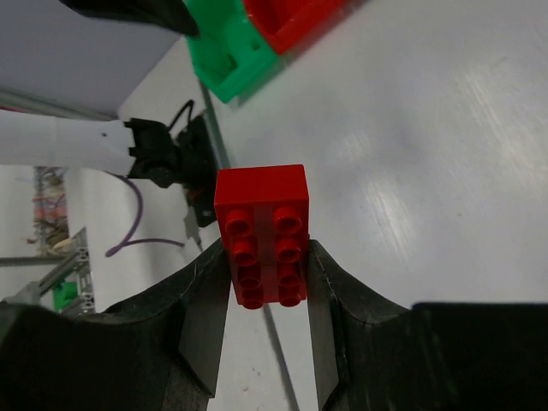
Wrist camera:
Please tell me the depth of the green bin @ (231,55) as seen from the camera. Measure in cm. 59.1 cm.
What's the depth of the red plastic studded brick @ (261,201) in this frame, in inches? 4.4 in.
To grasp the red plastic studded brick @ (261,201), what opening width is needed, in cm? 3.1 cm.
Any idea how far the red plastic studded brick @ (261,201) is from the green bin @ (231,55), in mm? 552 mm.
